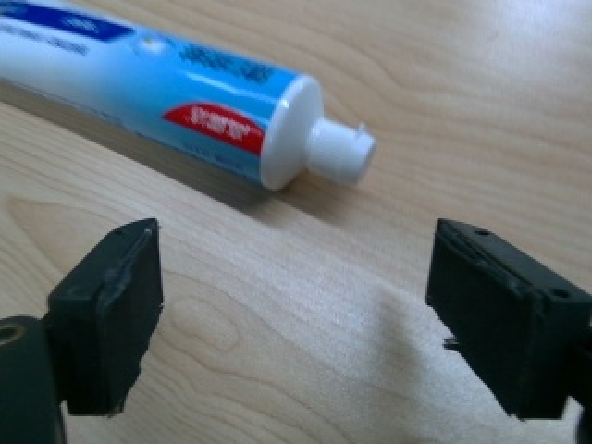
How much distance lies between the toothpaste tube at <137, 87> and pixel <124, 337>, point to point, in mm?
approximately 91 millimetres
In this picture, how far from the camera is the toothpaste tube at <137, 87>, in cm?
approximately 12.9 centimetres
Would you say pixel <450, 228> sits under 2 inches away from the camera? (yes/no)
no
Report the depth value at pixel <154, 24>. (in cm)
approximately 18.6 centimetres
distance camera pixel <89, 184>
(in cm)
approximately 14.6 centimetres
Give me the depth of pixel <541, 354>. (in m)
approximately 0.069 metres
